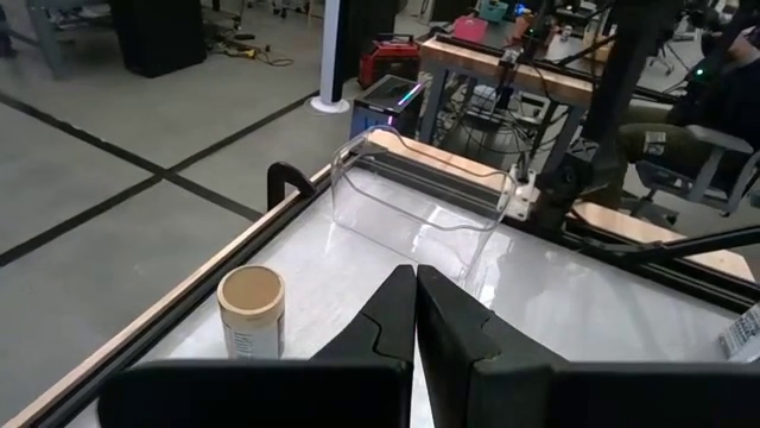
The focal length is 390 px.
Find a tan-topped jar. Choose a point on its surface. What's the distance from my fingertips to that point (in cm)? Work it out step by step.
Where the fingertips would meet: pixel (418, 284), depth ≈ 11.0 cm
Tan-topped jar: pixel (253, 312), depth ≈ 33.4 cm
Ahead = object depth - fingertip depth = 33.4 - 11.0 = 22.4 cm
Right of the fingertips ≈ -12.2 cm
Down from the fingertips ≈ 6.3 cm
Straight-line distance = √(ahead² + right² + down²) = √(22.4² + (-12.2)² + 6.3²) = 26.3 cm
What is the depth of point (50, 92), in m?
2.582
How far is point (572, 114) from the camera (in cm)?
152.8
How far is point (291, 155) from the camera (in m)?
2.431
